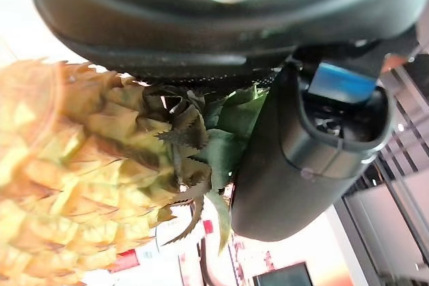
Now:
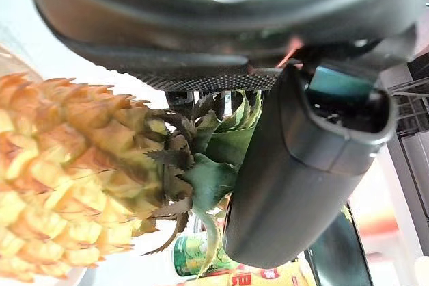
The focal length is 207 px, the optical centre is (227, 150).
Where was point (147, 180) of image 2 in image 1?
moved
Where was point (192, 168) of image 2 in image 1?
moved
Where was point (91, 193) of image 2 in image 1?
moved
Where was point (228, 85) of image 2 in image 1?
on the gripper
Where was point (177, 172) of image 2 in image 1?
moved
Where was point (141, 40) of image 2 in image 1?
on the gripper
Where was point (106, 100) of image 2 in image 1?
moved
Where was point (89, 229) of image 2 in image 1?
moved
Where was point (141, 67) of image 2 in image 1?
on the gripper
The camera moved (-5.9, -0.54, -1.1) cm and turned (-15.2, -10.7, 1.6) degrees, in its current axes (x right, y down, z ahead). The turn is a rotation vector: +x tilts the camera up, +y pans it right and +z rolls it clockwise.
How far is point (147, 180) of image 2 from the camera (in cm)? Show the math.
Same point in image 1: it moved, so can't triangulate
Estimated depth ~ 8.9 cm
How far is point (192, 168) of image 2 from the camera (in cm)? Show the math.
Same point in image 1: it moved, so can't triangulate
Estimated depth ~ 9.2 cm
